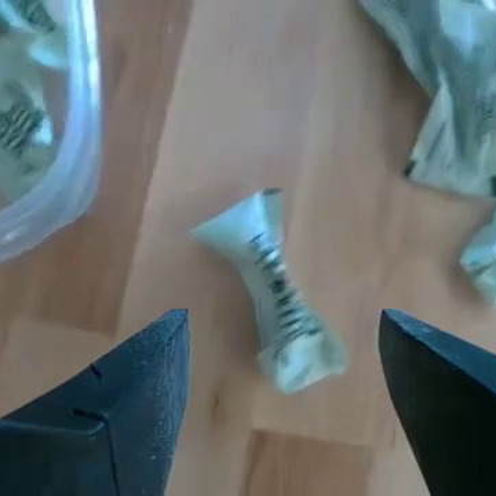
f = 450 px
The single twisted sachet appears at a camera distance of 12.7 centimeters.
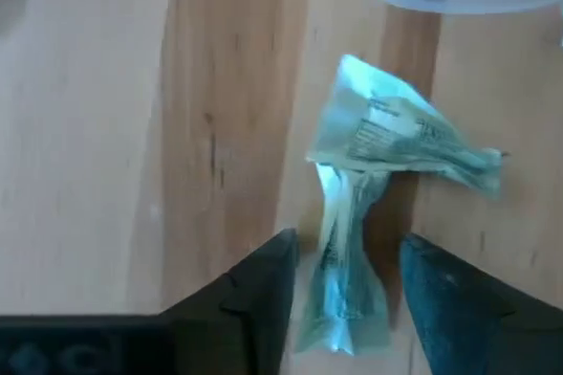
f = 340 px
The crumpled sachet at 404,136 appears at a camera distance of 10.2 centimeters.
